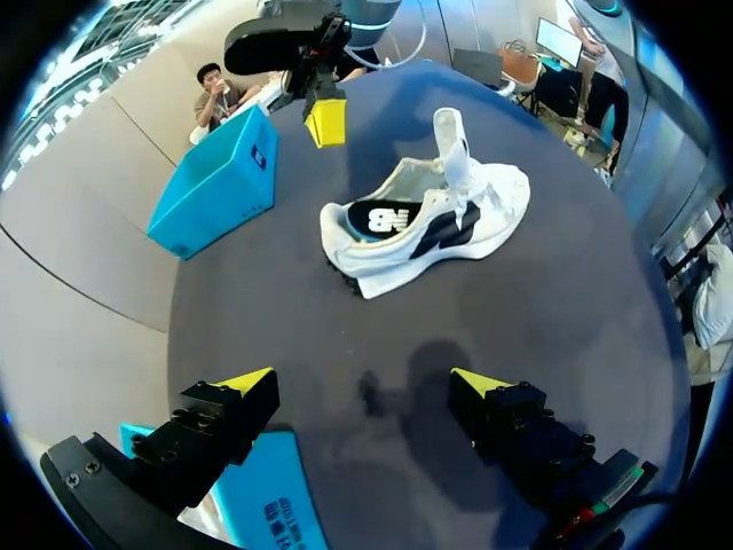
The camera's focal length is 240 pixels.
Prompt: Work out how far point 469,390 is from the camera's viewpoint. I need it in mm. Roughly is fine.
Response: About 83 millimeters

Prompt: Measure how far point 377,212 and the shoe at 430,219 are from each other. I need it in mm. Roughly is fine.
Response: About 62 millimeters

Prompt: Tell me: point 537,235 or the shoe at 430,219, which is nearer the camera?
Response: The shoe at 430,219

